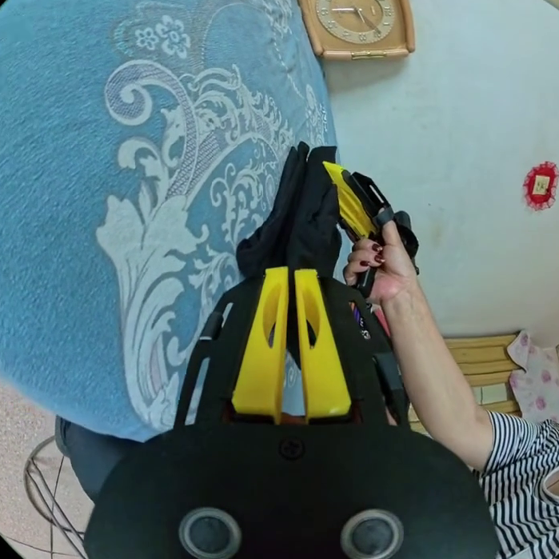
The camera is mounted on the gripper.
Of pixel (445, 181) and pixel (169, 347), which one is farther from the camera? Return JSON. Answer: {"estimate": "pixel (445, 181)"}
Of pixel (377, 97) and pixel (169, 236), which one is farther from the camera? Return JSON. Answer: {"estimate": "pixel (377, 97)"}
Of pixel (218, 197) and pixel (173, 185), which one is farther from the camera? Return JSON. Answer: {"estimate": "pixel (218, 197)"}
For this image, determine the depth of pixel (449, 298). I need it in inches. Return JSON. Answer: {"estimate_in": 70.0}
